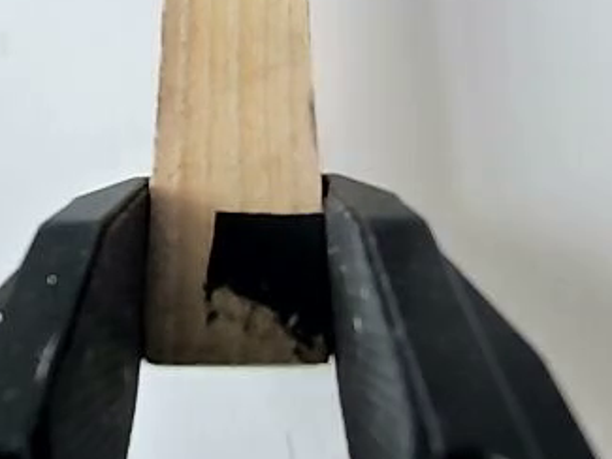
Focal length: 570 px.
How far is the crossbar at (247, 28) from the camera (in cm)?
10.2
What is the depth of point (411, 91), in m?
0.14
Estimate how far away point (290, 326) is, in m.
0.08
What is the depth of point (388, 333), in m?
0.06
